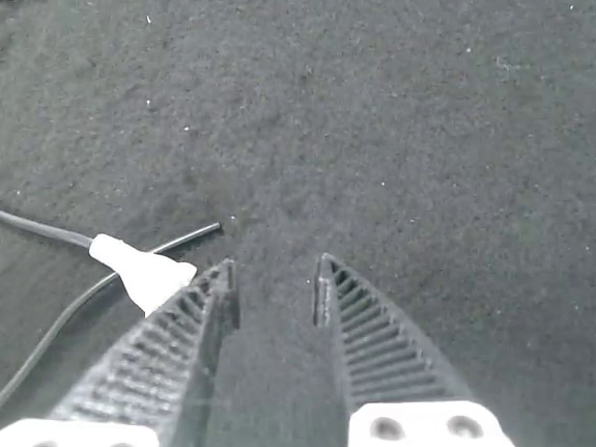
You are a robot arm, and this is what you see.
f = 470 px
Operator: what depth is the spot at (301, 40) at
[A] 20.4 cm
[B] 12.3 cm
Robot: A
Operator: Who's closer to the camera, the spot at (143, 308) or the spot at (113, 382)?
[A] the spot at (113, 382)
[B] the spot at (143, 308)
Robot: A
Operator: Looking at this photo, would you say the spot at (126, 358) is nearer to the camera than the spot at (312, 220)?
[A] No
[B] Yes
Robot: B
Operator: Say the depth of the spot at (384, 364).
[A] 19.8 cm
[B] 2.1 cm
[C] 4.4 cm
[D] 9.4 cm
Robot: D
Operator: Let me check the distance from the spot at (126, 358) to the spot at (567, 134).
[A] 35.8 cm
[B] 75.2 cm
[C] 8.1 cm
[D] 17.1 cm
Robot: D
Operator: Can you tell if the spot at (567, 134) is more than 40 cm away from the camera?
[A] Yes
[B] No
Robot: B
Operator: Distance, the spot at (301, 40) to the spot at (312, 220)?
[A] 2.1 cm
[B] 16.4 cm
[C] 8.2 cm
[D] 4.1 cm
Robot: C
Operator: Measure how far the spot at (143, 308) and the spot at (384, 364) are from each other.
[A] 10.9 cm
[B] 6.4 cm
Robot: A
